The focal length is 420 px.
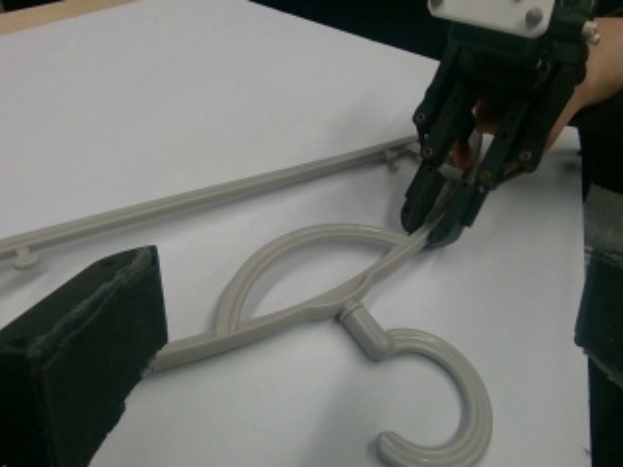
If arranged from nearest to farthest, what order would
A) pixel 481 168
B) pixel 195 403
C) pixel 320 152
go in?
pixel 195 403 → pixel 481 168 → pixel 320 152

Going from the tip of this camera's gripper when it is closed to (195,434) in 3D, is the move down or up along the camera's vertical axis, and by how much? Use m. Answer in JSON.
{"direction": "down", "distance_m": 0.071}

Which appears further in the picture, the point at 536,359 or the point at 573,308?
the point at 573,308

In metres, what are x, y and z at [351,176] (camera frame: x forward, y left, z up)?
(0.303, -0.029, 0.041)

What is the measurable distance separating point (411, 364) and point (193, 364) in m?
0.101

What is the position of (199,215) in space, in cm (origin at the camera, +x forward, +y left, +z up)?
(25.5, 6.6, 1.1)

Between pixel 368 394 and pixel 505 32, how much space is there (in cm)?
18.1

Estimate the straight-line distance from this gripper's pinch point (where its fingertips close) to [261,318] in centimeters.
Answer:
10.5

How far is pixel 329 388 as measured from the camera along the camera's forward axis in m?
0.187

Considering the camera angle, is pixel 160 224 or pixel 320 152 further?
pixel 320 152

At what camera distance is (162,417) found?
0.558 feet

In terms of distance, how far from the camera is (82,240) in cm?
22.9

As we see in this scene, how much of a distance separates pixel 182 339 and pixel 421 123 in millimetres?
184

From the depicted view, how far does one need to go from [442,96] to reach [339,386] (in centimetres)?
18.0

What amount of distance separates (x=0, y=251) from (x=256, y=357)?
134 mm

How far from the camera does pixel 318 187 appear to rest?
0.289 metres

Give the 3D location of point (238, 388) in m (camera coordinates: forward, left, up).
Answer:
(0.182, 0.031, -0.066)

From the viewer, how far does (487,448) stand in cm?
17.6

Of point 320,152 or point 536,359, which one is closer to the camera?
point 536,359

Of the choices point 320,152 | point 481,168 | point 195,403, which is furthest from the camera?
point 320,152

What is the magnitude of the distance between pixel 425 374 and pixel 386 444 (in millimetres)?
41

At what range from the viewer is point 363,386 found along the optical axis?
0.190 m

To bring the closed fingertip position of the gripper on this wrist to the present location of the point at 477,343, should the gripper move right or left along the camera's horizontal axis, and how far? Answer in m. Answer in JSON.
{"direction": "right", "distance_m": 0.071}

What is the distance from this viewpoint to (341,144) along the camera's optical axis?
33.2cm

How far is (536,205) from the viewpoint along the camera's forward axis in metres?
0.310

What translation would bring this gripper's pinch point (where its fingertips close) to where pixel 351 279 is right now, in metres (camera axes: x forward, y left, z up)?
(0.118, -0.007, -0.017)

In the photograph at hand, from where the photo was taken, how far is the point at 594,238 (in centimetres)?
131.6
